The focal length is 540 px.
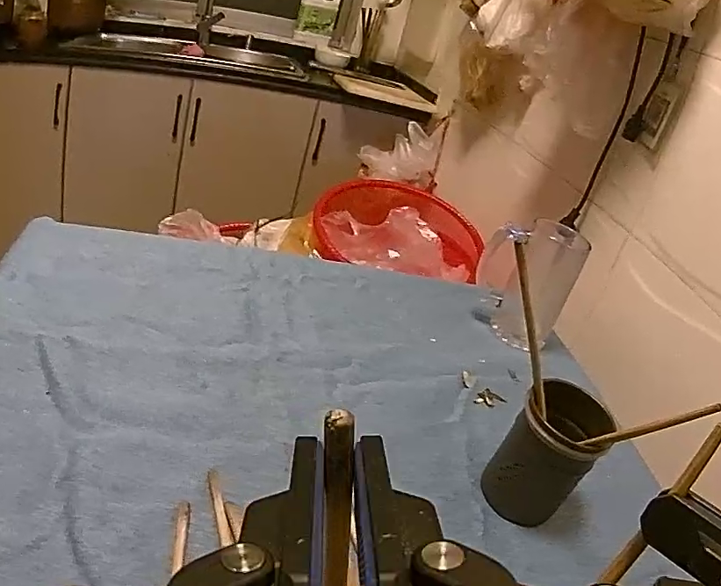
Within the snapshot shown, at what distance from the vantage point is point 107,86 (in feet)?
4.365

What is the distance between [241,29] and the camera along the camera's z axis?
184.2 cm

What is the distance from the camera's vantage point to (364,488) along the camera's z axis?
0.099 metres

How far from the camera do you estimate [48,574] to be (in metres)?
0.251

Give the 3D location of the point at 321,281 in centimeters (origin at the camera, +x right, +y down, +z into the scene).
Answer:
(-4.6, -1.4, 64.9)

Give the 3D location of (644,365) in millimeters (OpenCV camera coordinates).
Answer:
(397, 96, 674)

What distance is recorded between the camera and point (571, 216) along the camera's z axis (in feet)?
2.746

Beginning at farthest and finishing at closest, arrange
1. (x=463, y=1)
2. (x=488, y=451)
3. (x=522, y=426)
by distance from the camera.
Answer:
1. (x=463, y=1)
2. (x=488, y=451)
3. (x=522, y=426)

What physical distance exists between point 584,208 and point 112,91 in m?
1.261

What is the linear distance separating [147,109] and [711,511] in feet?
5.131

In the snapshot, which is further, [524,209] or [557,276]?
[524,209]

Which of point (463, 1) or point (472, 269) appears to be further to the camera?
point (463, 1)

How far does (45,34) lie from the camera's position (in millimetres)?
1320

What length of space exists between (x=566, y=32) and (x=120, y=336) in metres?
0.746

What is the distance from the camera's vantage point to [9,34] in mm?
1257

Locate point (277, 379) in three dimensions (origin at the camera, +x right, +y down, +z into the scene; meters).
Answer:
(-0.074, 0.078, 0.475)

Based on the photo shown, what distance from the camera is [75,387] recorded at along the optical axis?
38.7 centimetres

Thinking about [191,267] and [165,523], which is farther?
[191,267]

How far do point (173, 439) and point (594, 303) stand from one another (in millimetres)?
668

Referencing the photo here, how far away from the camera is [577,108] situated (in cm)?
76.4

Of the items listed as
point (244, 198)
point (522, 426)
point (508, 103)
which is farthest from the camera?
point (244, 198)

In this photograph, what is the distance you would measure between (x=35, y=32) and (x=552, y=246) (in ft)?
5.096

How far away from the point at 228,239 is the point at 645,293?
29.56 inches
